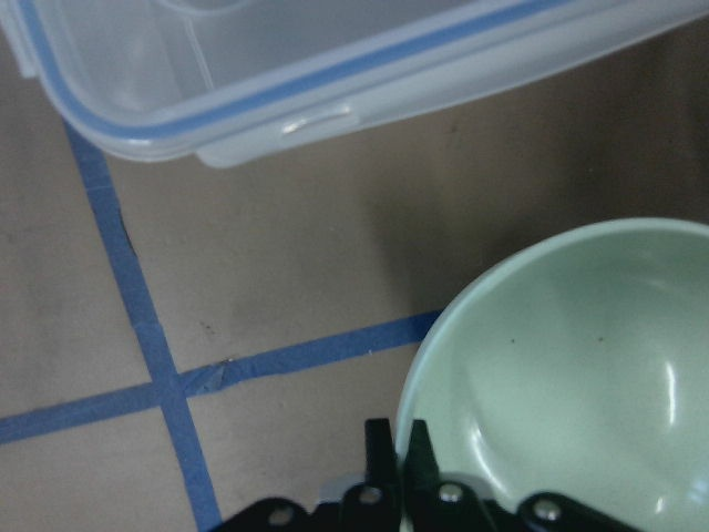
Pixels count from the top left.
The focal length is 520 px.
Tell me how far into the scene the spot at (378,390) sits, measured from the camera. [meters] About 0.194 meters.
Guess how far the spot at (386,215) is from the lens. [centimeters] It's 18.3 centimeters away.
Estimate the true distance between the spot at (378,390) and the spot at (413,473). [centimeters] 6.7 centimeters
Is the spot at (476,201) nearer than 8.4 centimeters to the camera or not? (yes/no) no
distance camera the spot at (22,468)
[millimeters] It's about 198 millimeters away.
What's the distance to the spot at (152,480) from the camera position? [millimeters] I'd say 199 millimeters.
